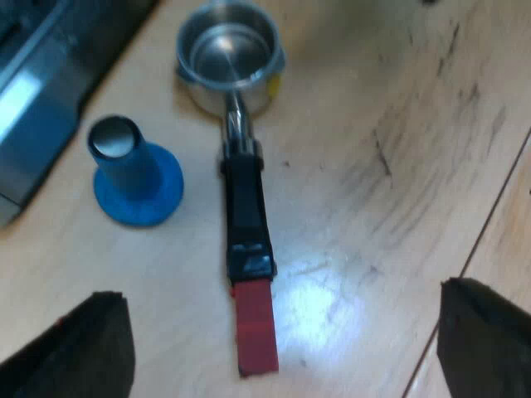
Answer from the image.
Should the camera pan left to bring the blue tamper to the centre of the shot?
yes

Nudging the blue tamper so it sits further from the image's vertical centre line means moving it which way, right or left?
left

